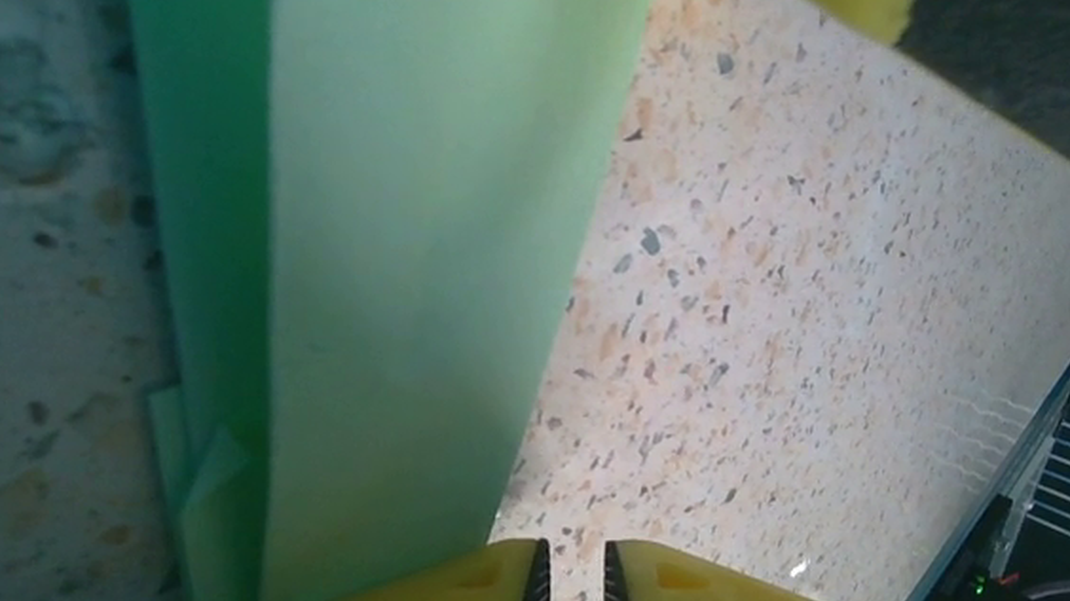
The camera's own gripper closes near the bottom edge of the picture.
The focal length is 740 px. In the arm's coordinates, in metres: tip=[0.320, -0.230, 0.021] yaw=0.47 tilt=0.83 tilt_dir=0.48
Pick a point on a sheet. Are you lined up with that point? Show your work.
Sheet: at (414, 230)
Spot straight below the gripper: (511, 529)
Error right in the image ≈ -0.013 m
Error up in the image ≈ 0.048 m
Image right, in the arm's axes = (cos(yaw), sin(yaw)) = (cos(0.47), sin(0.47)) = (0.892, 0.453)
Image up, in the arm's axes = (-sin(yaw), cos(yaw)) = (-0.453, 0.892)
Move = error right × image right + error up × image up = -0.013 × (0.892, 0.453) + 0.048 × (-0.453, 0.892) = (-0.033, 0.037) m
Goal = tip + move = (0.320, -0.230) + (-0.033, 0.037) = (0.287, -0.193) m
Length of the move = √((-0.033)² + 0.037²) = 0.050 m
Lined up (within 0.02 m)? 0.050 ≥ 0.02, so no
